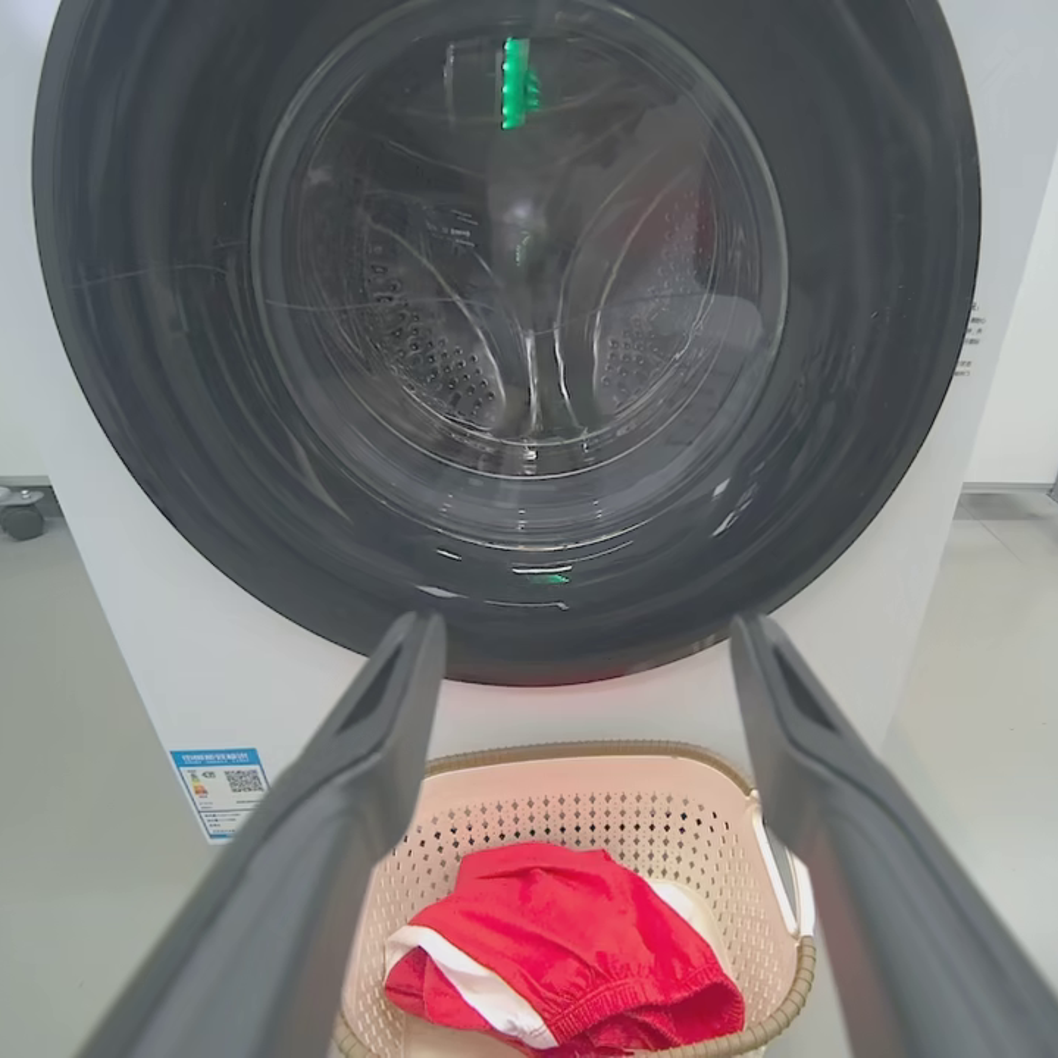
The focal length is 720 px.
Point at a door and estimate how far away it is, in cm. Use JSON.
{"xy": [504, 324], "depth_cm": 44.2}
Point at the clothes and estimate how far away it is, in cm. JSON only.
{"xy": [557, 955], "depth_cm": 43.5}
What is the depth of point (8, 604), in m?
0.922
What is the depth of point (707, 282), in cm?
41.9
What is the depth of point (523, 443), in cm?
48.0
